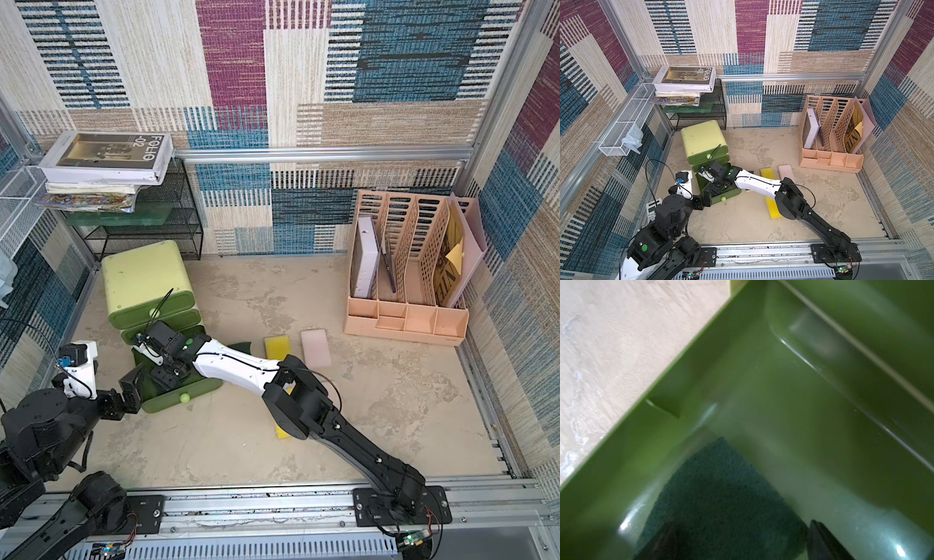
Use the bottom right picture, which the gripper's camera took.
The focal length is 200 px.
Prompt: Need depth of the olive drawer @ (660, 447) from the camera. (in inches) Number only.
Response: 4.6

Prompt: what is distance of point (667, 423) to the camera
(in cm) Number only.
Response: 11.1

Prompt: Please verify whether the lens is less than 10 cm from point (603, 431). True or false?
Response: False

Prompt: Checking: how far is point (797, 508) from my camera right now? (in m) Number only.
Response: 0.123

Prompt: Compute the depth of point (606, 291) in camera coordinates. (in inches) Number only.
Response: 5.6

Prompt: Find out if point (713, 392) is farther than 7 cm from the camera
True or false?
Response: True

